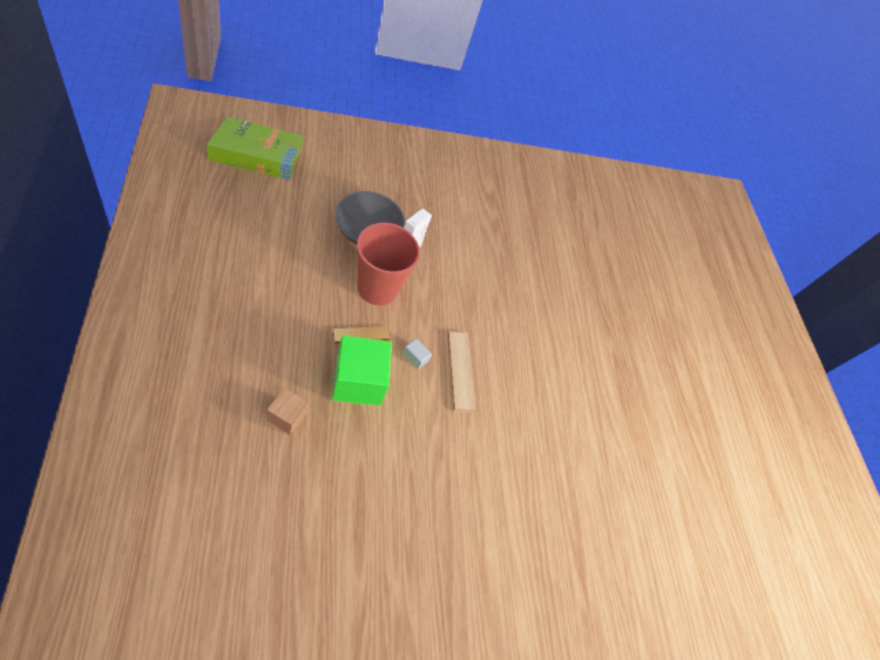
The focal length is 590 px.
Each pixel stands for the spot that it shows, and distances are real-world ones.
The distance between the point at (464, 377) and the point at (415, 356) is 7 cm.
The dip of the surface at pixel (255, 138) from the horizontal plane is 17°.
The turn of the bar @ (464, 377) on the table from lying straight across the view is 87°.
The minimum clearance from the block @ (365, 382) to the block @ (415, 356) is 3 cm.
